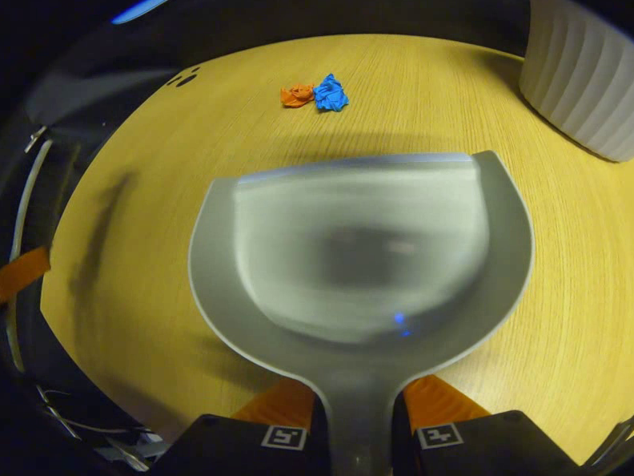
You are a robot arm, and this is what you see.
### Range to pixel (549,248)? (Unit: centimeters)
12.6 cm

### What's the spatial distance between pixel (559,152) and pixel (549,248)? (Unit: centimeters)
13.0 cm

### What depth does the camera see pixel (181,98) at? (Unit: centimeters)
39.3 cm

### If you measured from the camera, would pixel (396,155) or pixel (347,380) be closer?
pixel (347,380)

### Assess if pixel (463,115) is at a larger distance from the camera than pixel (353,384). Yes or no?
yes

